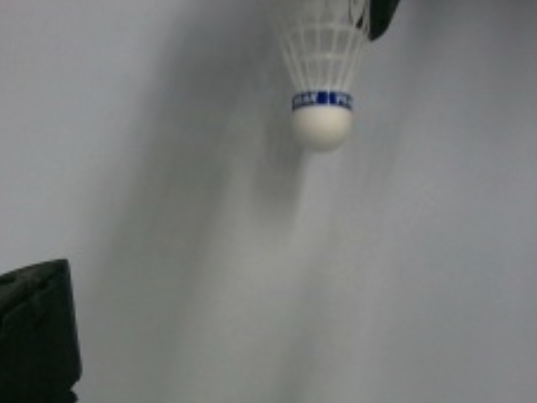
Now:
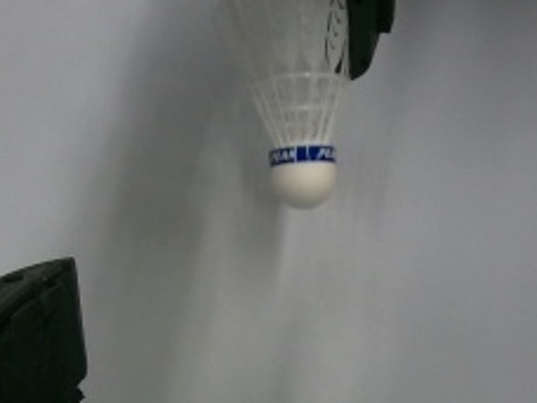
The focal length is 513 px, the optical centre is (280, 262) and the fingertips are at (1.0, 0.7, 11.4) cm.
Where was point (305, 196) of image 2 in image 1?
[322, 139]
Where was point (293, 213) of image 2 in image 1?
[311, 158]
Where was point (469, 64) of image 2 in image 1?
[480, 58]
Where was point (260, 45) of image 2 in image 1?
out of view
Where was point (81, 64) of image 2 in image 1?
[123, 33]
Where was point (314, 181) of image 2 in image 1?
[332, 124]
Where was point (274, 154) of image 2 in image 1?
[296, 99]
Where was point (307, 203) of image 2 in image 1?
[325, 146]
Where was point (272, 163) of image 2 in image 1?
[293, 108]
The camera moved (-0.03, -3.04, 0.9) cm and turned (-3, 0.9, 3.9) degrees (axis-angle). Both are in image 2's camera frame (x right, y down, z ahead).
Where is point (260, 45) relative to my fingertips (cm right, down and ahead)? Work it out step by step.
Match in image 1: out of view, so can't triangulate
Depth ≈ 18.2 cm
Right of the camera = (x − centre x) × depth / focal length = (260 − 280) × 18.2 / 513 = -0.7 cm
Down from the camera = (y − centre y) × depth / focal length = (45 − 262) × 18.2 / 513 = -7.7 cm
Offset = (right, down, depth) − fingertips = (-0.7, -7.7, 18.2) − (1.0, 0.7, 11.4) = (-1.7, -8.4, 6.8) cm
Would the fingertips close on that exact spot? no
